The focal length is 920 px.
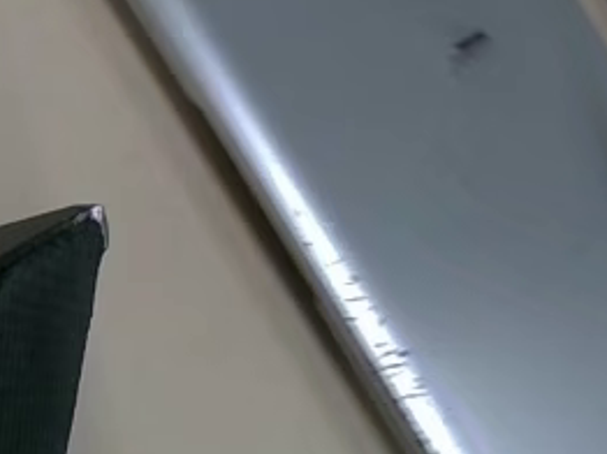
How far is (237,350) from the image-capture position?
0.588 feet

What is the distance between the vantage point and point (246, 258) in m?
0.191

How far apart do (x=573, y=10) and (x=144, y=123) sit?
0.248 m

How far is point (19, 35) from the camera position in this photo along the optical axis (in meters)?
0.177

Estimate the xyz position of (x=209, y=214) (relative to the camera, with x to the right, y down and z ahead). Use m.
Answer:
(-0.020, -0.003, 0.190)

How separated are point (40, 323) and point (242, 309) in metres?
0.102

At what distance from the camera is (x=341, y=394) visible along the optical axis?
192mm

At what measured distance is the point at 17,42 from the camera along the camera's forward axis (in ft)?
0.578

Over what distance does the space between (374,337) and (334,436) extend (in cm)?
2.3

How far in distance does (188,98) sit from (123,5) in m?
0.025

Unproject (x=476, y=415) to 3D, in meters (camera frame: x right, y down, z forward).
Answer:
(0.039, 0.042, 0.210)

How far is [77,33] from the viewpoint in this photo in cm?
18.7

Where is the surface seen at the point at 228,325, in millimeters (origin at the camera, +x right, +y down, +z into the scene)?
(-15, 18, 180)

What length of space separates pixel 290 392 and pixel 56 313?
0.099 m

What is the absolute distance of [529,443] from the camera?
0.720ft

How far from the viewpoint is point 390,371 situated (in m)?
0.197

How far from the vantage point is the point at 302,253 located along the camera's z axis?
0.638 ft

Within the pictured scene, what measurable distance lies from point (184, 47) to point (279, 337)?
6.3 cm
